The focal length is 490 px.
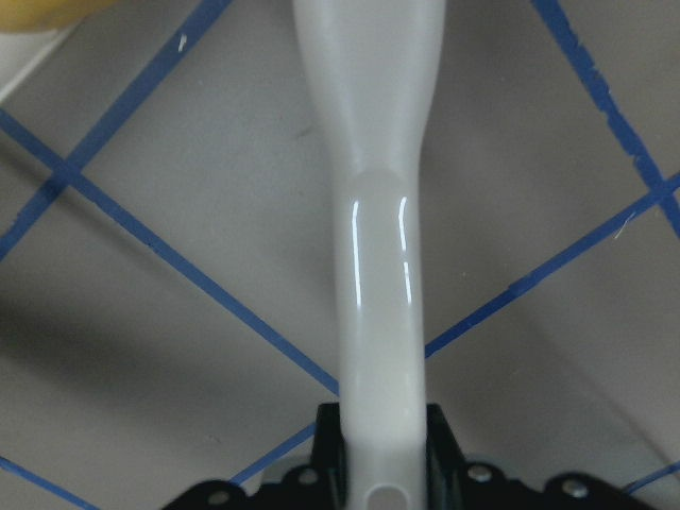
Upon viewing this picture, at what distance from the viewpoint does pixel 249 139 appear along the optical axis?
263 mm

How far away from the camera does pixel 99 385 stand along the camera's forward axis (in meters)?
0.342

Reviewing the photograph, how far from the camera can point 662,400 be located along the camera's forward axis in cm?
36.7

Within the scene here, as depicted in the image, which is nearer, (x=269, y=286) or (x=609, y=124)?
(x=609, y=124)

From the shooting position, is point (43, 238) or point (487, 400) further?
point (487, 400)

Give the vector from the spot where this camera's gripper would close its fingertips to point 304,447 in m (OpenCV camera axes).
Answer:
(-0.041, 0.089, 0.219)

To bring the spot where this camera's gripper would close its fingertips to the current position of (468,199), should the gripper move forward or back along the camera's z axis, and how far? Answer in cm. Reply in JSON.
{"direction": "forward", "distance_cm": 12.3}

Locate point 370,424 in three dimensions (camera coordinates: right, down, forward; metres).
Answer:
(0.008, 0.044, 0.129)

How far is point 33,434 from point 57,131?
0.780 ft

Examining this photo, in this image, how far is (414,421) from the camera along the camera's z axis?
0.130 meters

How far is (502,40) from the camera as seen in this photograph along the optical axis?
0.796 ft

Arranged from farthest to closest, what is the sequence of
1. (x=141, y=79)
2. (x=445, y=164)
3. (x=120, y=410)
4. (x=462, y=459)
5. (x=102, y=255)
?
(x=120, y=410)
(x=102, y=255)
(x=445, y=164)
(x=141, y=79)
(x=462, y=459)

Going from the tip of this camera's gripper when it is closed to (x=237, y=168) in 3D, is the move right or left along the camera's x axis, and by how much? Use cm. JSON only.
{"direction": "left", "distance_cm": 6.9}

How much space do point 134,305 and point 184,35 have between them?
165mm

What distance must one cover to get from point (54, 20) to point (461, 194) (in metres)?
0.213

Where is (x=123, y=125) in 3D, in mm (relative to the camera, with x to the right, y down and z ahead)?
(-113, -68, 257)

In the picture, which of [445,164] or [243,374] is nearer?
[445,164]

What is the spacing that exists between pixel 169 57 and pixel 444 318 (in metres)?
0.221

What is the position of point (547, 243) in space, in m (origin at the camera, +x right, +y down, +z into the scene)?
(0.125, -0.008, 0.299)

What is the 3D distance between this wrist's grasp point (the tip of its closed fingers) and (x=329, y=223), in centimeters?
15.0

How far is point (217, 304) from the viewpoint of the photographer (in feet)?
1.025

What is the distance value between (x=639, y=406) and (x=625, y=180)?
190 mm

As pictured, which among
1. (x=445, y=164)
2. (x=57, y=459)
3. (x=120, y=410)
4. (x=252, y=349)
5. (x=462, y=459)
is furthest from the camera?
(x=57, y=459)

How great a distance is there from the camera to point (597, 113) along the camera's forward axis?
0.261 m

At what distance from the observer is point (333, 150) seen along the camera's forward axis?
13.0cm

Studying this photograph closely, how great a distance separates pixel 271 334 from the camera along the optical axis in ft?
1.068

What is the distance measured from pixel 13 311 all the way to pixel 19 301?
1.0cm
